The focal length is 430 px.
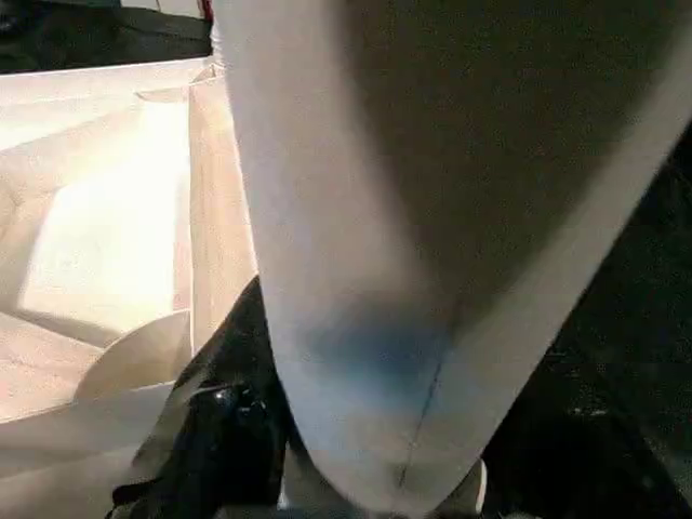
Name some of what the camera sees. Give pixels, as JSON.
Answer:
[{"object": "leg", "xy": [358, 215]}]

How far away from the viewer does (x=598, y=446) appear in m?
0.06

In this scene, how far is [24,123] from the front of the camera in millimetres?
281
